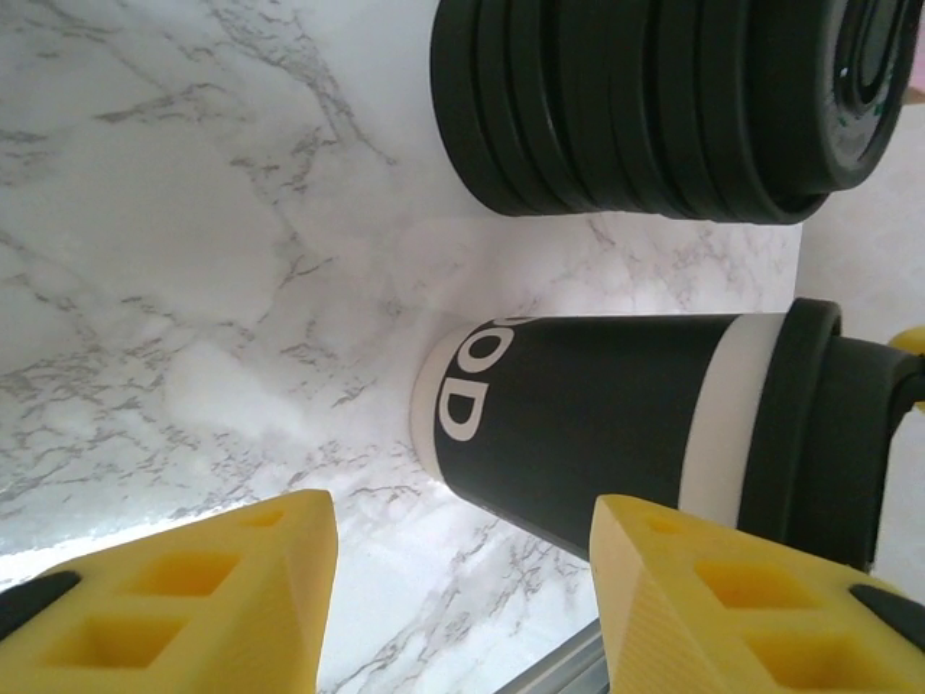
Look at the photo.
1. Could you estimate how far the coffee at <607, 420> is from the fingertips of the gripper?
5.2 centimetres
